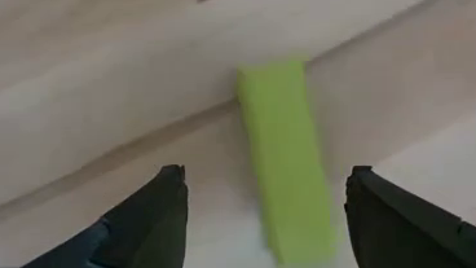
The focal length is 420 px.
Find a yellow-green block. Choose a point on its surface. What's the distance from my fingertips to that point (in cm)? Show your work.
Where the fingertips would meet: at (269, 184), depth ≈ 11.0 cm
Yellow-green block: at (299, 222), depth ≈ 15.4 cm
Forward = object depth - fingertip depth = 15.4 - 11.0 = 4.4 cm
Right of the fingertips ≈ 1.5 cm
Down from the fingertips ≈ 2.1 cm
Straight-line distance = √(forward² + right² + down²) = √(4.4² + 1.5² + 2.1²) = 5.1 cm
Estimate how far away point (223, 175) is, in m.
0.165
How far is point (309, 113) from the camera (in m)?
0.154
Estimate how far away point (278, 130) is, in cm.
15.2
